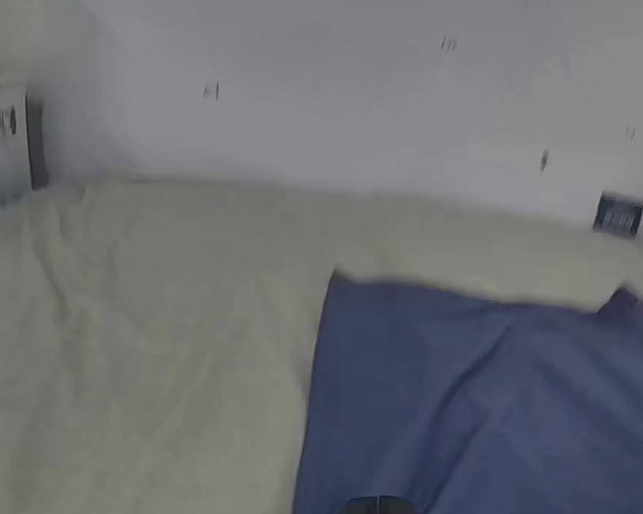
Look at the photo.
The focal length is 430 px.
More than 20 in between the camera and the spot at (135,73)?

yep

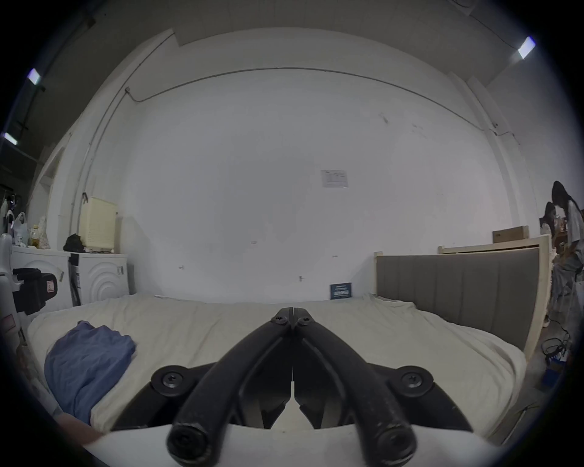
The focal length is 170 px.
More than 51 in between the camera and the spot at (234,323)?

nope

